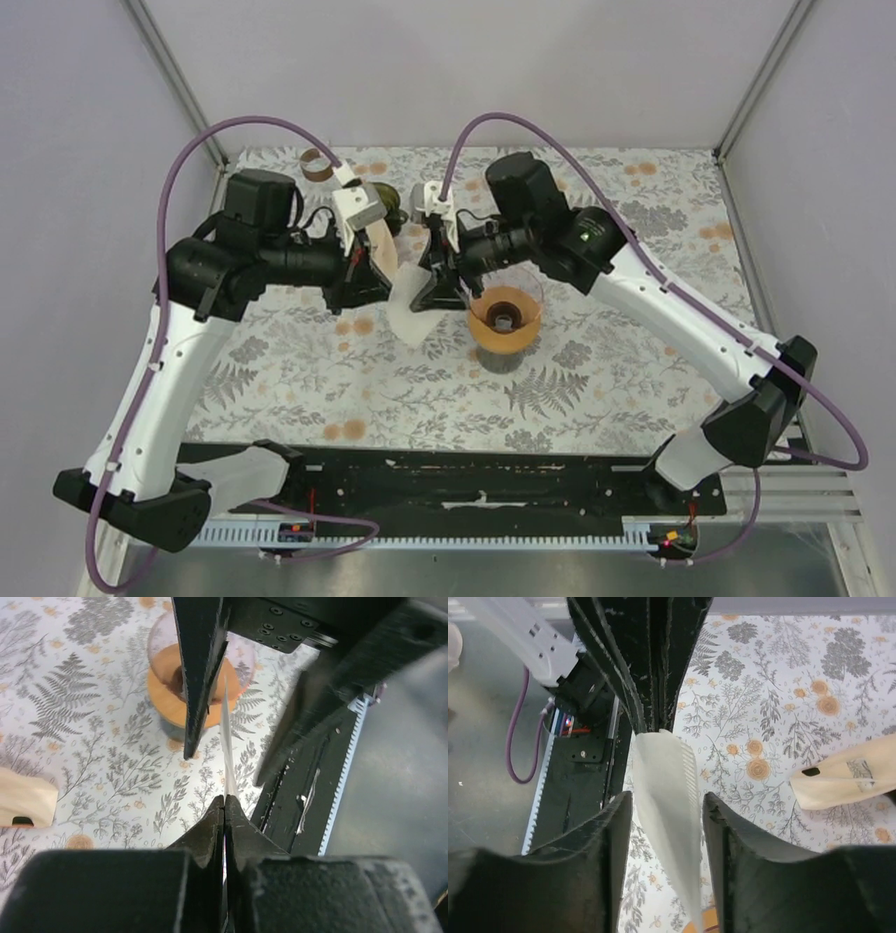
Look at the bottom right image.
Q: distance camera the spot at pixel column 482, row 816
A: approximately 489 millimeters
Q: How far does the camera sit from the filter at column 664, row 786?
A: approximately 134 millimeters
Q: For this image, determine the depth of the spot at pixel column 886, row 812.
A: approximately 428 millimeters
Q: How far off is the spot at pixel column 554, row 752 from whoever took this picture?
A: approximately 515 millimeters
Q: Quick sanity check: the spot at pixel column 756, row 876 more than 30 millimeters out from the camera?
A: yes
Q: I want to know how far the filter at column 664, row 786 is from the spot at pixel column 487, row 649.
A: approximately 701 millimeters
